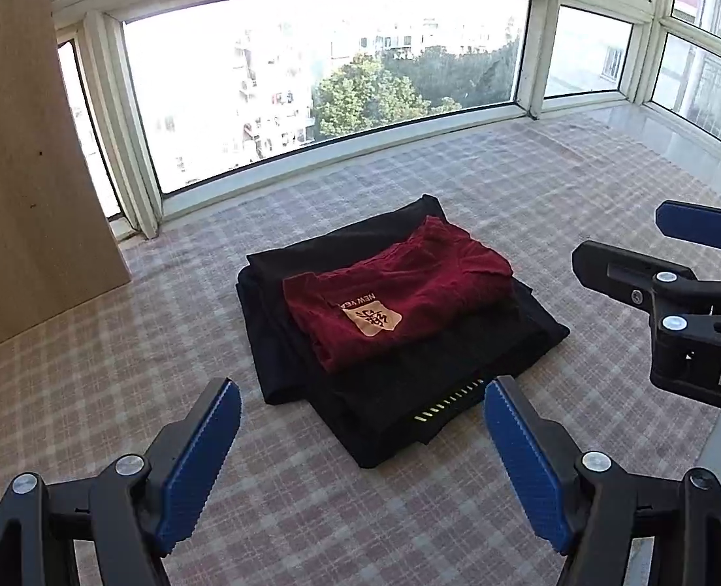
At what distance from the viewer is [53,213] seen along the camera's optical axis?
35.6cm

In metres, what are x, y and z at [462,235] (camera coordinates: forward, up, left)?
(0.433, 0.063, -0.113)

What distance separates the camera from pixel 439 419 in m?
0.303

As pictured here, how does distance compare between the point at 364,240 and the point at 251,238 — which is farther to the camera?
the point at 251,238

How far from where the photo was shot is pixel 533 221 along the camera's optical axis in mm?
543

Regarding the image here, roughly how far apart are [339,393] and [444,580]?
0.578 feet

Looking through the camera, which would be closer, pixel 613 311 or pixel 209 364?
pixel 209 364

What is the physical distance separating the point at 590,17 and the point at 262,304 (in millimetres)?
1132

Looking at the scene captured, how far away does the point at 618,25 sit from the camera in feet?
2.858

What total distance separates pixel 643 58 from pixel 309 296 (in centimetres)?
144.5

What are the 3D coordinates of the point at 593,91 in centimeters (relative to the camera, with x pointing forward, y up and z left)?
(100.7, 63.3, -74.6)

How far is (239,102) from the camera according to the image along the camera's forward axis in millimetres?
525

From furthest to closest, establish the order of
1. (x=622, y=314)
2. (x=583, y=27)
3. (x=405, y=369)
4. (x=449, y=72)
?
(x=583, y=27) → (x=449, y=72) → (x=622, y=314) → (x=405, y=369)

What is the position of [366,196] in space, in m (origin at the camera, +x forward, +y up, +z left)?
(0.580, 0.142, -0.009)

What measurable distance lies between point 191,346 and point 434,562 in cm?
31.1

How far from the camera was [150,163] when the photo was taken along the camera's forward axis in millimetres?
494

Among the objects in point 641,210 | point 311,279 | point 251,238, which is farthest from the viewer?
point 641,210

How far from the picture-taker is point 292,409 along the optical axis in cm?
34.8

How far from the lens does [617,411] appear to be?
1.090ft

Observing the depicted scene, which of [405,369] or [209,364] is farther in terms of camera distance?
[209,364]

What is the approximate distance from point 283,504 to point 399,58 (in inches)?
26.87

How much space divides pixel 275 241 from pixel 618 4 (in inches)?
44.02

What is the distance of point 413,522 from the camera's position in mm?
277
